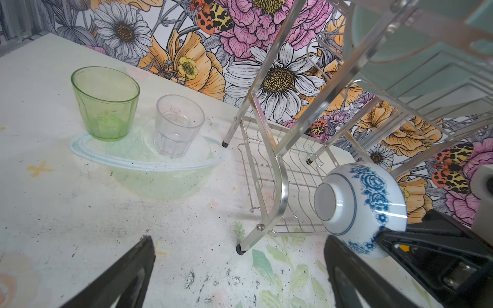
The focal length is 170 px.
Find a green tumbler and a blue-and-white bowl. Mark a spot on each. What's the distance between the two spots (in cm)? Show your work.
Green tumbler: pixel (106, 90), depth: about 29.6 cm
Blue-and-white bowl: pixel (360, 202), depth: about 19.7 cm
Difference in the image plane: about 39.5 cm
Depth difference = 29.6 - 19.7 = 9.9 cm
Straight-line distance = sqrt(difference in the image plane^2 + depth difference^2) = sqrt(39.5^2 + 9.9^2) = 40.7 cm
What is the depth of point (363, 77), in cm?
21.5
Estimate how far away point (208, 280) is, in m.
0.243
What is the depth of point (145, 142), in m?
0.338
